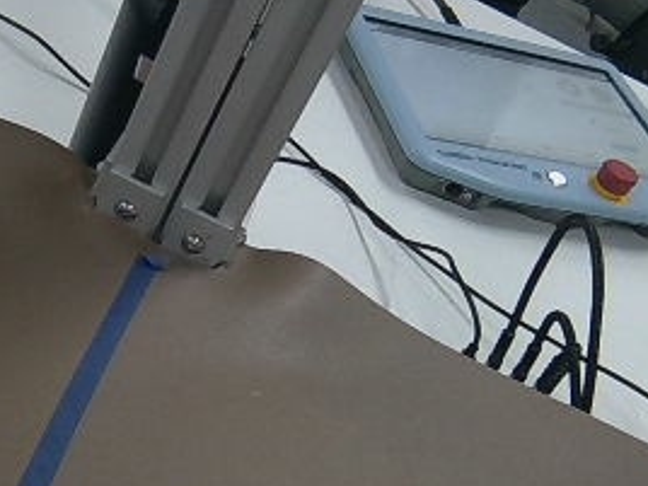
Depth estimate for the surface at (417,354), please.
0.525 metres.
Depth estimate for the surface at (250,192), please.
0.479 metres.
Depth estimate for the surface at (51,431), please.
0.393 metres.
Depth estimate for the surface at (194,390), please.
0.442 metres.
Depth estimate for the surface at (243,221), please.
0.490 metres.
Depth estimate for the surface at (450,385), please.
0.519 metres.
